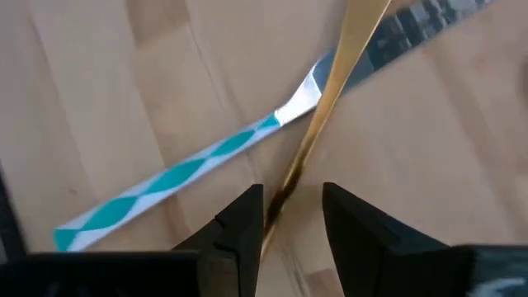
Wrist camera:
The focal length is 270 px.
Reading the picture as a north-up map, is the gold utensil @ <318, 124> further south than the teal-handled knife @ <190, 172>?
no

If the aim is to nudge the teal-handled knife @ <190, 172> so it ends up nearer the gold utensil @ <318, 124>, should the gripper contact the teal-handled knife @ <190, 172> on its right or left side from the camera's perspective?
left

